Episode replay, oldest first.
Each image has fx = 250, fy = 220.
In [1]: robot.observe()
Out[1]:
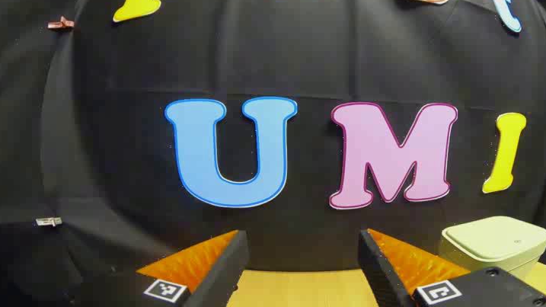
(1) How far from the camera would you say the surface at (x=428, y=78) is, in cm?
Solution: 49.1cm
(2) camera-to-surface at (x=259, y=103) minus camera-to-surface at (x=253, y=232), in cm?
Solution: -11.1cm
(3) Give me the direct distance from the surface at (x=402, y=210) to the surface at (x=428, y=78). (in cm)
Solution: 40.5cm
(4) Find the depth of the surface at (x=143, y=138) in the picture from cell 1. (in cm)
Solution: 57.3cm
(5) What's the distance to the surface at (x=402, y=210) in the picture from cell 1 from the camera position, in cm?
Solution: 58.3cm
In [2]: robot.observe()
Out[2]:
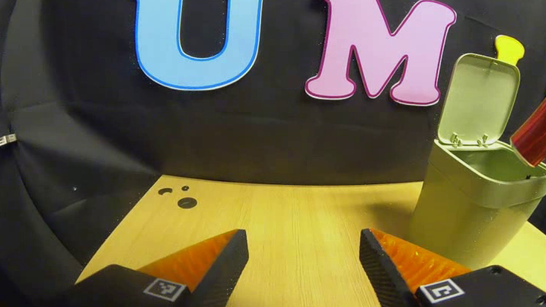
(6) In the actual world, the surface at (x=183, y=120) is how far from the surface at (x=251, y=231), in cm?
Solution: 33.0cm
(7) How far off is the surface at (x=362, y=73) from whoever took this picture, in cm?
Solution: 45.9cm
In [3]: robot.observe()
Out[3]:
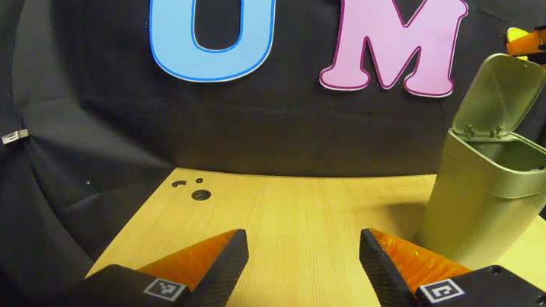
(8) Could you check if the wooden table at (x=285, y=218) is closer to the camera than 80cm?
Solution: yes
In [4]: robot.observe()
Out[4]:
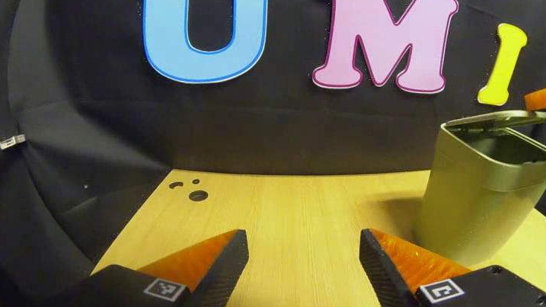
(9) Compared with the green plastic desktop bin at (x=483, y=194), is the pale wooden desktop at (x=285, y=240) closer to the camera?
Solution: no
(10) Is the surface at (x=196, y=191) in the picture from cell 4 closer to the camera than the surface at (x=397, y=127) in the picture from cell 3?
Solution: no
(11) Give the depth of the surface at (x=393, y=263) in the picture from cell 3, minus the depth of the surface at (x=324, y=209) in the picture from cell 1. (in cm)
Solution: -49.2cm
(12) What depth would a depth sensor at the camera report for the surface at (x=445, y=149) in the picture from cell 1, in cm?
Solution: 51.3cm
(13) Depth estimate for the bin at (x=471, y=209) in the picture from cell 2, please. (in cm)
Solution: 26.0cm
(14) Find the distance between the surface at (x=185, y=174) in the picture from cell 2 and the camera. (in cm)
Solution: 69.9cm
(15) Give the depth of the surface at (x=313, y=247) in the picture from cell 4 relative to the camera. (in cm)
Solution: 47.1cm
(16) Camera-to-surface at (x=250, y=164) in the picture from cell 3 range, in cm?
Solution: 68.6cm
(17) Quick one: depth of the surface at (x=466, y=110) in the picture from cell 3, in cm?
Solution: 33.1cm
